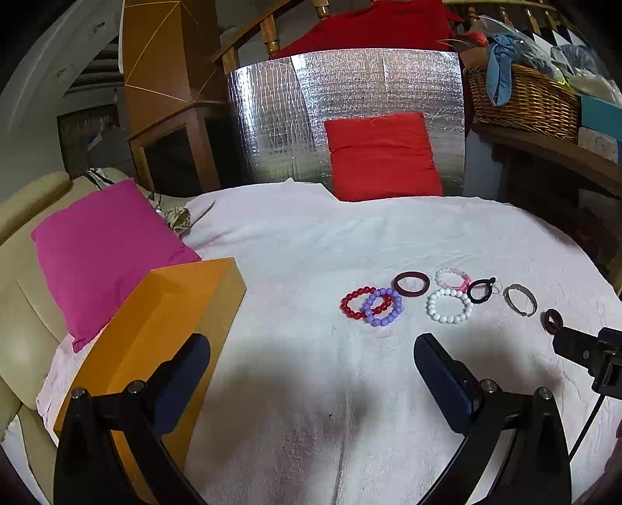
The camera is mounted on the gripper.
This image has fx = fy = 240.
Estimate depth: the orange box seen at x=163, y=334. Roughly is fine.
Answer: around 32 cm
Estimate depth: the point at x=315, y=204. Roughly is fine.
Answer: around 63 cm
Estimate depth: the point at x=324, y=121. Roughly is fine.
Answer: around 86 cm
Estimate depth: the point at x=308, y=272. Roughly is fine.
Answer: around 40 cm
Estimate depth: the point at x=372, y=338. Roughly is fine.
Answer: around 27 cm
